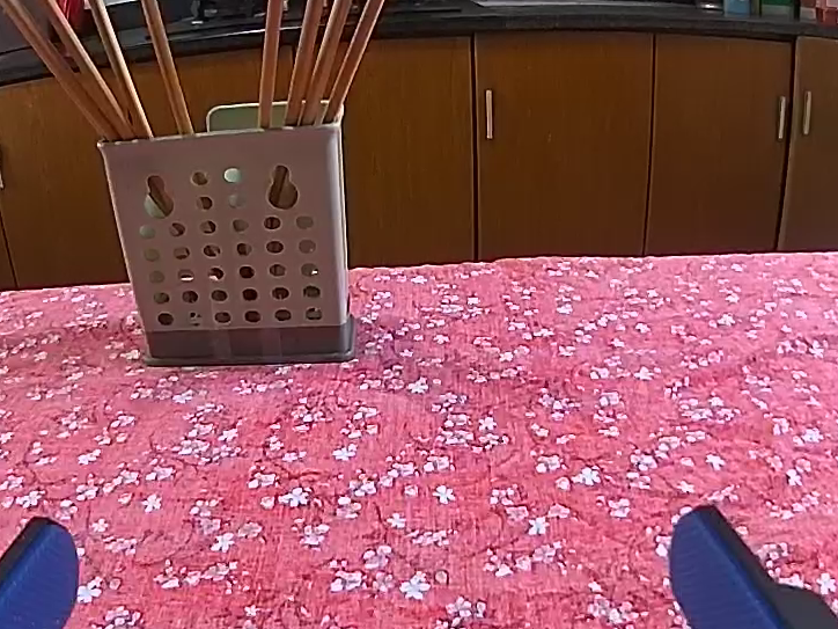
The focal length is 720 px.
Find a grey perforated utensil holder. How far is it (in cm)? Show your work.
Pixel: (232, 222)
Opposite edges: (125, 255), (344, 240)
Apparent span = sqrt((344 - 125)^2 + (255 - 240)^2) = 220 px
Real span: about 12.8 cm
Distance = focal length * real span / apparent span = 720 * 12.8 / 220 = 41.9 cm
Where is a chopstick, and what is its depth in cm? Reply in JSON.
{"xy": [141, 123], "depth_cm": 35.7}
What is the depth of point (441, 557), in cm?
27.5
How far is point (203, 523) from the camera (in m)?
0.30
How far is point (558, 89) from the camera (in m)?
1.48
